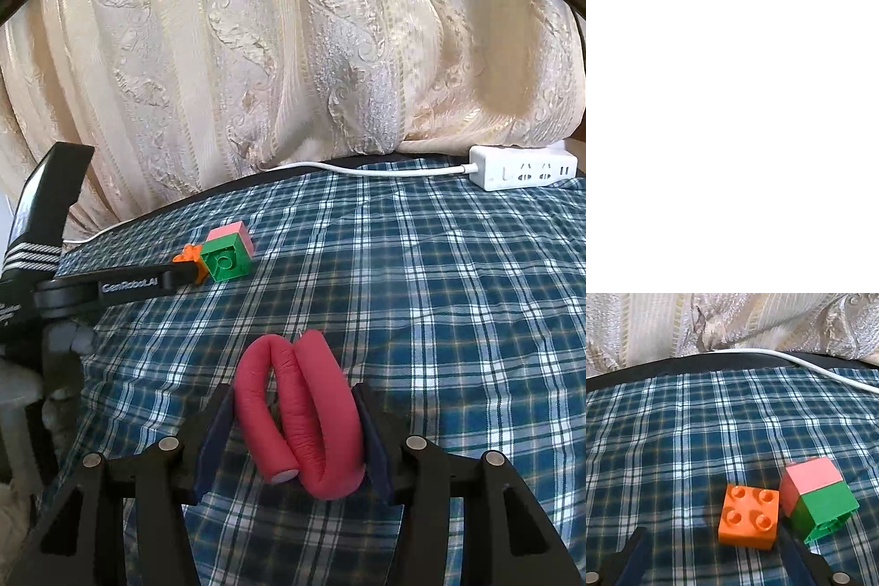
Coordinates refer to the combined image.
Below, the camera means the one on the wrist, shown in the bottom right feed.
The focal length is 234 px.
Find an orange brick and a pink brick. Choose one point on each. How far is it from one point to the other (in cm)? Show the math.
Orange brick: pixel (748, 518), depth ≈ 12.5 cm
Pink brick: pixel (809, 475), depth ≈ 12.6 cm
Gap across the image ≈ 4.2 cm
Depth gap = 12.6 - 12.5 = 0.1 cm
Total distance = √(gap across the image² + depth gap²) = √(4.2² + 0.1²) = 4.2 cm
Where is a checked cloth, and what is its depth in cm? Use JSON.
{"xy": [676, 447], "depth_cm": 18.3}
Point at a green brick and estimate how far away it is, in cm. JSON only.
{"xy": [826, 512], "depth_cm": 11.1}
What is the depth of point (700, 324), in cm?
23.9
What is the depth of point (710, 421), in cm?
20.0
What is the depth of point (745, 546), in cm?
13.2
